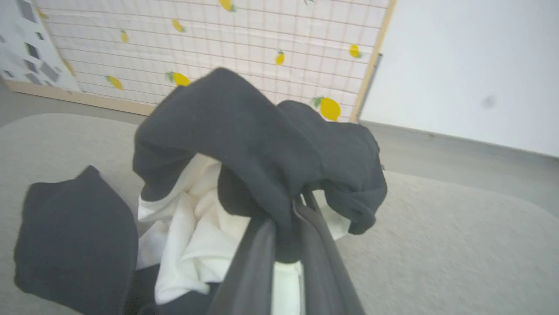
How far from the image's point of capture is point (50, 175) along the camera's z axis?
11.62 inches

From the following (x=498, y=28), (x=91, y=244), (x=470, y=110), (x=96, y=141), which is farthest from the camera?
(x=470, y=110)

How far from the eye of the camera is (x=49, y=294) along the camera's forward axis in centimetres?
17.7

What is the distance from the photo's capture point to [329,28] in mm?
628

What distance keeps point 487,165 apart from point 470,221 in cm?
95.9

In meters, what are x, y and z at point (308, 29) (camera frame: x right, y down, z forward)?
(0.089, -0.384, 0.643)

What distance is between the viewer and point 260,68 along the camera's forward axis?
0.753 metres

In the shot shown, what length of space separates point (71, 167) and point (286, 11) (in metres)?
0.636

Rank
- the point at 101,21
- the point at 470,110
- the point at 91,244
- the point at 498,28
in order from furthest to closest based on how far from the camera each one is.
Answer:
the point at 470,110 → the point at 101,21 → the point at 498,28 → the point at 91,244

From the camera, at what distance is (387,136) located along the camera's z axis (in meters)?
1.055

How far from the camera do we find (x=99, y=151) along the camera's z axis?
0.340 m

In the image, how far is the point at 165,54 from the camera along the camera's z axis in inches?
31.25

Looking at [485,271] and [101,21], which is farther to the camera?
[101,21]

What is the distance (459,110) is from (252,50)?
867 mm

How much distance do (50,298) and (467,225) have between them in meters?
0.478

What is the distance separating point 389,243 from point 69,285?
0.330 metres

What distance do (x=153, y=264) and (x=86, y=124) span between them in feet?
1.161

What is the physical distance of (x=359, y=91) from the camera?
0.731 metres

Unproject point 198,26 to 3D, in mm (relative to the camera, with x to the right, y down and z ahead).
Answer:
(-264, -433, 701)

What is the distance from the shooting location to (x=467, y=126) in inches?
35.56

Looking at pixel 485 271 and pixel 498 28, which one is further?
pixel 498 28

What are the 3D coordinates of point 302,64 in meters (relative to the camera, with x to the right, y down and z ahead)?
(0.081, -0.309, 0.714)

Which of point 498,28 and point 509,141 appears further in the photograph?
point 509,141
